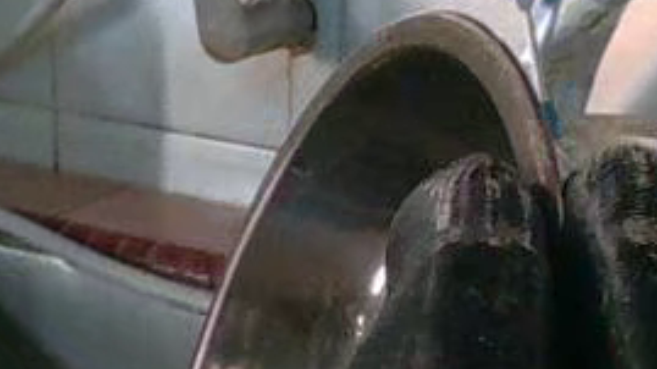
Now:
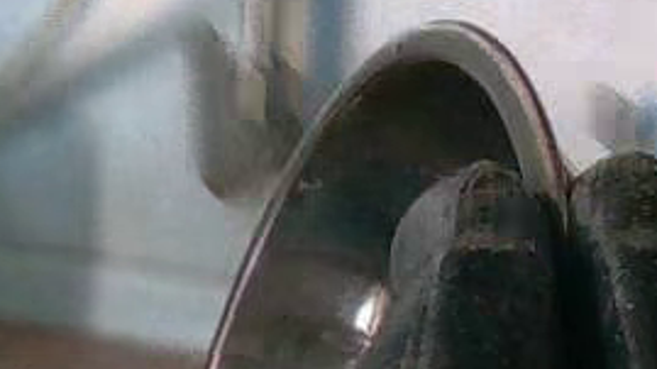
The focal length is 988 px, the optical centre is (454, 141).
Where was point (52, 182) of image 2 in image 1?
[126, 61]
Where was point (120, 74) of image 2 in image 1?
out of view
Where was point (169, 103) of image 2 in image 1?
out of view
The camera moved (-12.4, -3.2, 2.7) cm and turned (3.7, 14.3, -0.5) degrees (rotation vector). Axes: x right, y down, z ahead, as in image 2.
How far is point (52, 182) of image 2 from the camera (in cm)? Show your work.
In image 1: (126, 61)
Lens distortion: small
With the camera's turn undone = (126, 61) rotated by (-3.7, -14.3, 0.5) degrees = (-177, 115)
Parallax in x = -177 − 52 = -229 px
Pixels from centre = -177 − 454 = -631 px
Depth = (focal length × move right − pixels from centre × move ahead) ÷ parallax = (988 × (-12.4) − (-631) × 2.7) ÷ (-229) = (-12251.2 − (-1703.7)) ÷ (-229) = -10547.5 ÷ (-229) = 46.1 cm
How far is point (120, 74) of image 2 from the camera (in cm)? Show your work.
In image 1: out of view, so can't triangulate
Estimated depth ≈ 45.1 cm
